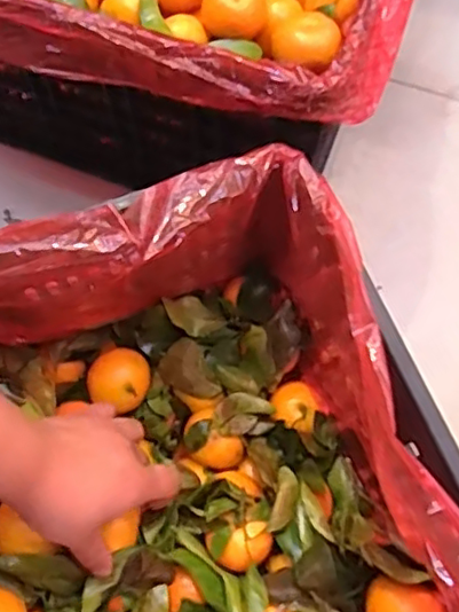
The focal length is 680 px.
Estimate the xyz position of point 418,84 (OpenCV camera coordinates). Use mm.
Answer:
(223, -264, 797)

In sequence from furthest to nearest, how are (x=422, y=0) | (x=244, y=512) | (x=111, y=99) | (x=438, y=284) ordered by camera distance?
(x=422, y=0) > (x=438, y=284) > (x=111, y=99) > (x=244, y=512)

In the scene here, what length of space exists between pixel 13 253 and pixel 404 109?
538 mm

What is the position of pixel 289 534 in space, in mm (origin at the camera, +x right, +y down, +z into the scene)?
(39, 152, 489)

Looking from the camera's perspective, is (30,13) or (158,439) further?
(158,439)

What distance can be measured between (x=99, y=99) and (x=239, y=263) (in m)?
0.21

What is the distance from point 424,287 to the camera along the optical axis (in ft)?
2.37

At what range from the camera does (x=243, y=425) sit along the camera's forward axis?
22.29 inches

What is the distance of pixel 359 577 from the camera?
49.8cm

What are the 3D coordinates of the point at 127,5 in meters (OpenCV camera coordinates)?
(-0.083, -0.245, 0.520)

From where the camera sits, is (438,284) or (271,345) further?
(438,284)

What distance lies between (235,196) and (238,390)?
184 mm

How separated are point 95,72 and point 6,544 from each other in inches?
13.96

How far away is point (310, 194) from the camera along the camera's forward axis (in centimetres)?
45.7

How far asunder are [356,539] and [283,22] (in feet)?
1.27

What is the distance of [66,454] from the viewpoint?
422 millimetres

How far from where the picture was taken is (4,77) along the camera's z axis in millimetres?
635

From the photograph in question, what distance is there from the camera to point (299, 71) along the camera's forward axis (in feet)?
1.58

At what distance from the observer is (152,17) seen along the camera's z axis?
0.52 metres

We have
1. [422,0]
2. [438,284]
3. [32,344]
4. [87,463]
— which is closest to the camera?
[87,463]

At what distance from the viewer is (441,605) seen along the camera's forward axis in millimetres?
471

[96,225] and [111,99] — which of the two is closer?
[96,225]

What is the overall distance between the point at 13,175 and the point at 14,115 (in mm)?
77
